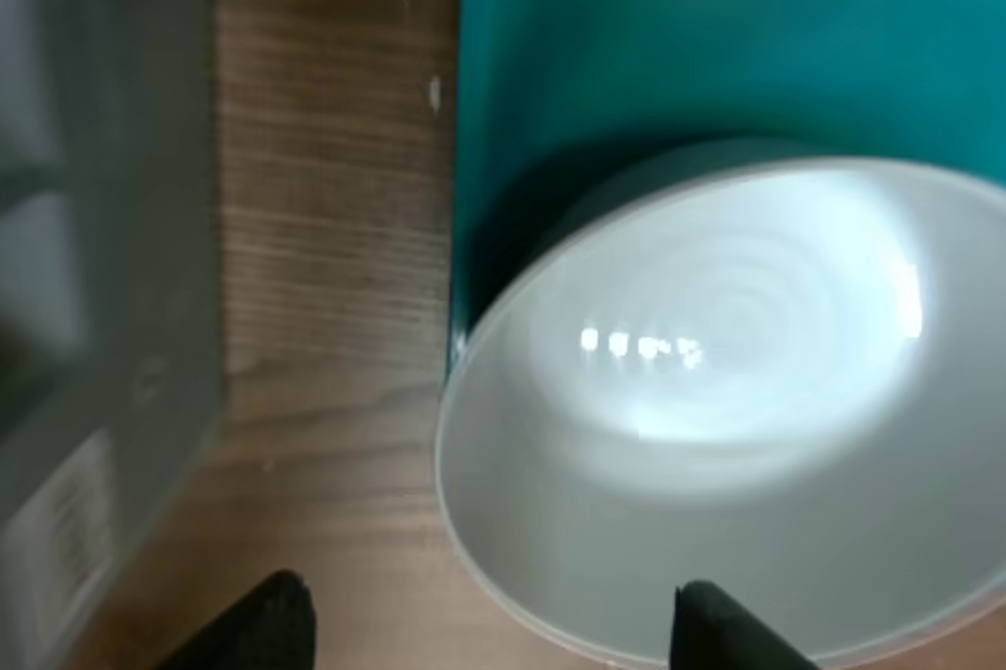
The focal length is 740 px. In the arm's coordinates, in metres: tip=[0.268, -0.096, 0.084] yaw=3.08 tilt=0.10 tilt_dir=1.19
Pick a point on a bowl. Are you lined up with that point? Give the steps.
Bowl: pixel (799, 399)
Spot straight below the gripper: (501, 352)
Error right in the image ≈ 0.072 m
Error up in the image ≈ -0.024 m
Image right, in the arm's axes = (cos(yaw), sin(yaw)) = (cos(3.08), sin(3.08)) = (-0.998, 0.062)
Image up, in the arm's axes = (-sin(yaw), cos(yaw)) = (-0.062, -0.998)
Move = error right · image right + error up · image up = 0.072 · (-0.998, 0.062) + (-0.024) · (-0.062, -0.998) = (-0.070, 0.028) m
New position = tip + move = (0.268, -0.096) + (-0.070, 0.028) = (0.198, -0.068) m
Distance to move = √((-0.070)² + 0.028²) = 0.075 m
Lined up (within 0.02 m)? 0.075 ≥ 0.02, so no
